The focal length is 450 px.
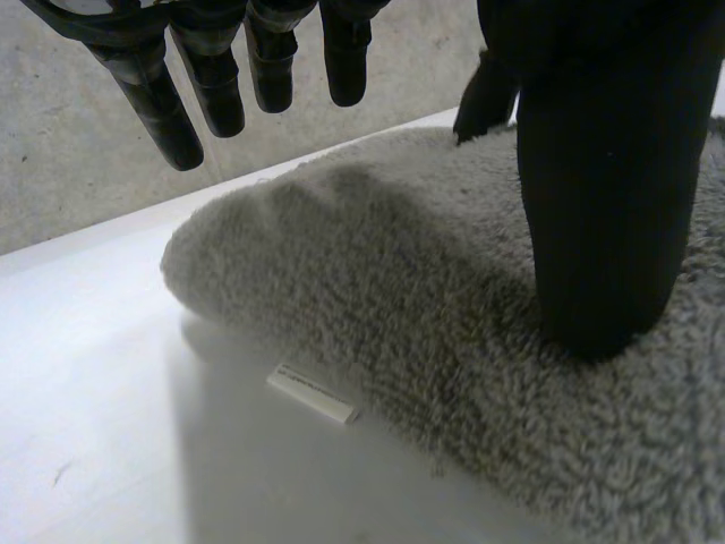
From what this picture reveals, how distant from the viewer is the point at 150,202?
1.983ft

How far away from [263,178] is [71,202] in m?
0.245

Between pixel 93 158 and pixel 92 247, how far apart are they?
0.420 ft

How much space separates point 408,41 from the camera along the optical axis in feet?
2.322

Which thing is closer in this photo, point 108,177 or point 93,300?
point 93,300

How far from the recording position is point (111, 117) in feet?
1.829

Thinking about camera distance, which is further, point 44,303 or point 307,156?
point 307,156

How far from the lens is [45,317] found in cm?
40.1

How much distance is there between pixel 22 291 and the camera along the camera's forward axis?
1.456ft

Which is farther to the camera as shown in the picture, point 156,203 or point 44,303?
point 156,203

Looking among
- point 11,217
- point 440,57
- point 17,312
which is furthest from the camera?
point 440,57

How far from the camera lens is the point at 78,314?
401mm

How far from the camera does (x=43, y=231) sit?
1.833 ft

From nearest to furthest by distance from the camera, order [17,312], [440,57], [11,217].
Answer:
1. [17,312]
2. [11,217]
3. [440,57]

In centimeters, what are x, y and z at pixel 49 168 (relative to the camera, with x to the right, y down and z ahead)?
(-38.8, -13.3, 54.4)

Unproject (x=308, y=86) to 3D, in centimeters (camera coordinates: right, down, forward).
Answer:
(-8.1, -28.1, 65.7)

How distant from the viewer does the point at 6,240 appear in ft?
1.786

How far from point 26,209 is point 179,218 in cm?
18.8

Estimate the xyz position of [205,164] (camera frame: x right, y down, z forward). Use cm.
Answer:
(-22.2, -15.6, 62.3)

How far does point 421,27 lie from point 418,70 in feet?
0.211

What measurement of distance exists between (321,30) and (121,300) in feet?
1.555

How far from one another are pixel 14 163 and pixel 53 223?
80mm

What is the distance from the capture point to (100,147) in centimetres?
56.2
